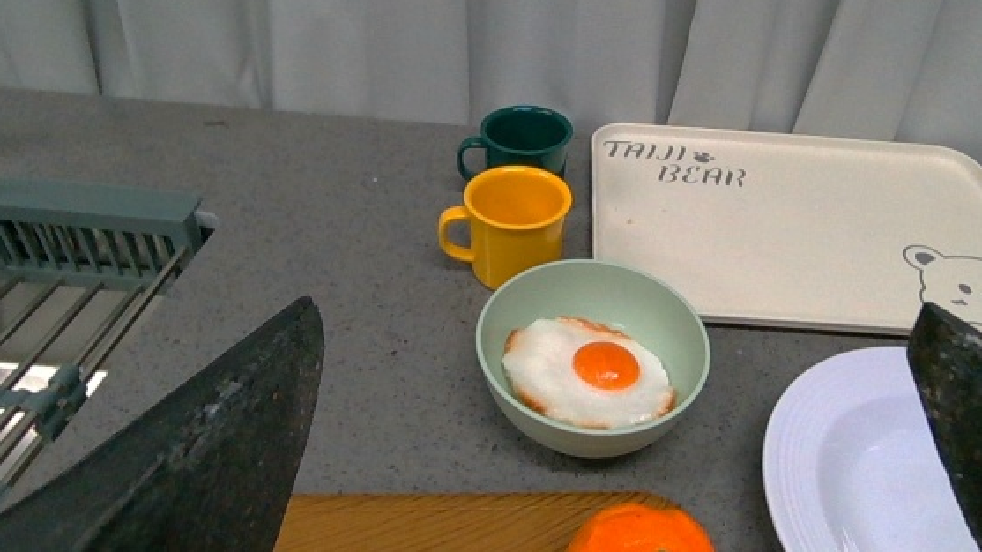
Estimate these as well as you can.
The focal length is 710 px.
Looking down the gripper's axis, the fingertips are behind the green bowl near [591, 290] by 0.29m.
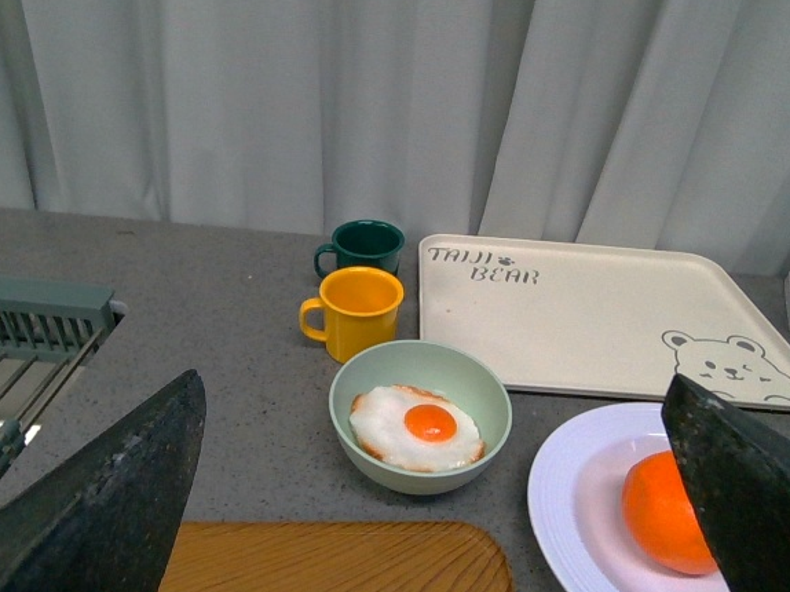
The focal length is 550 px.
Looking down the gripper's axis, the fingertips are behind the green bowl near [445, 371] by 0.29m.
